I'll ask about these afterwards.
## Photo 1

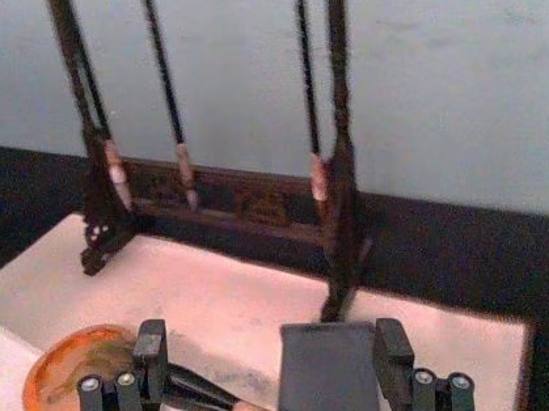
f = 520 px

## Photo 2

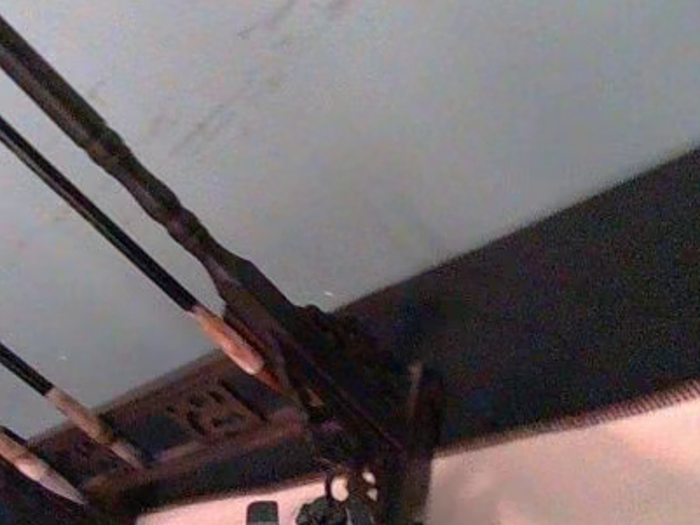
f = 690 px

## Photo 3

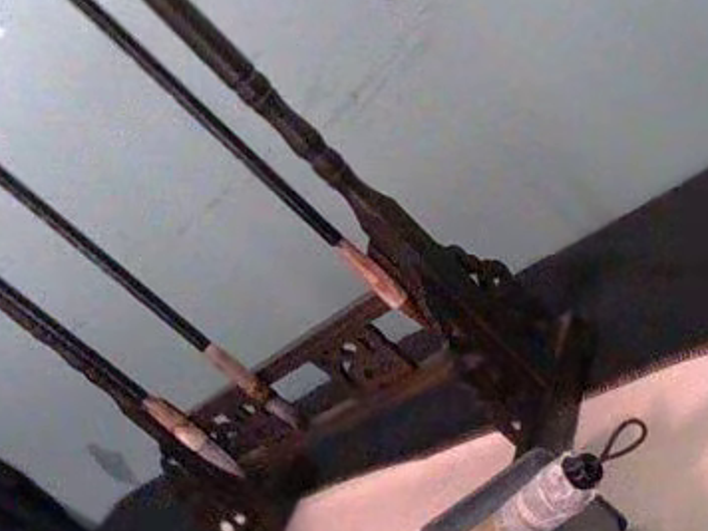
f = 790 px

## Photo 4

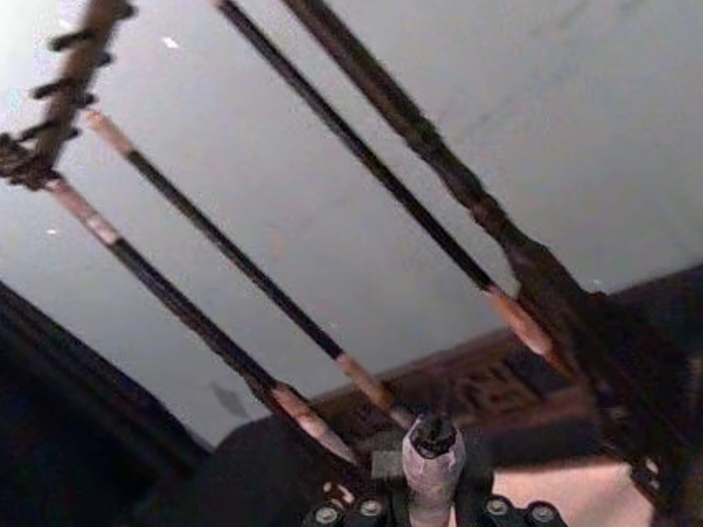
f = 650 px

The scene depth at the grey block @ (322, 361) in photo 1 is 327 millimeters.
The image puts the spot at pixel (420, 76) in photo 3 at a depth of 469 millimeters.
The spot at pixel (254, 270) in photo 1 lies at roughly 487 millimeters from the camera.
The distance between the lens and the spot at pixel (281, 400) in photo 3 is 428 millimeters.
